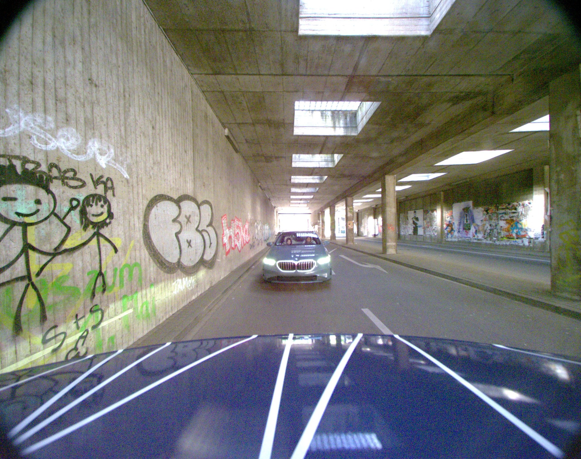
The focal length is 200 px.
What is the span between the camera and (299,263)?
5.09 metres

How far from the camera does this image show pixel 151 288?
10.2ft

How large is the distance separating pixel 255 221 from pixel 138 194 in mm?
10059

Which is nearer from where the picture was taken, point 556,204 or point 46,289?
point 46,289

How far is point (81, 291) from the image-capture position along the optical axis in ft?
6.80

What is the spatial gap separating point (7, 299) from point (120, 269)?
3.40 ft

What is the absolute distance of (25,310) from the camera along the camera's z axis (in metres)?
1.64

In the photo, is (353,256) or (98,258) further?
(353,256)

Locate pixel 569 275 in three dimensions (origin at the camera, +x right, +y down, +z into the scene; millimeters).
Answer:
(4930, 775, 3622)

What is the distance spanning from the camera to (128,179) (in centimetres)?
272

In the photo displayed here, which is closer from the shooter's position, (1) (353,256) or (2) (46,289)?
(2) (46,289)

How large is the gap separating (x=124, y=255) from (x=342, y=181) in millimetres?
13053

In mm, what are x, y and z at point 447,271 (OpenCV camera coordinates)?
(5141, 1316, 6733)

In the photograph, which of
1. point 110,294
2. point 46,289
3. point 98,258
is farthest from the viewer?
point 110,294

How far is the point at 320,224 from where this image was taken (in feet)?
116

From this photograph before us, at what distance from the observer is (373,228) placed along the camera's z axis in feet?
105

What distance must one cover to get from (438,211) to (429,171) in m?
7.93

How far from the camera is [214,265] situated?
5.72 m

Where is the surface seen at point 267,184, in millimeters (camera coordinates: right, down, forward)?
(-1730, -3427, 14819)

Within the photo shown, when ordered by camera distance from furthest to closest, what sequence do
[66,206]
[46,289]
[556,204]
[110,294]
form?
[556,204] → [110,294] → [66,206] → [46,289]

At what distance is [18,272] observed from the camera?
5.28 feet

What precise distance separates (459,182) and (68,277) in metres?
20.7

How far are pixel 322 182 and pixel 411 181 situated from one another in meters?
6.46
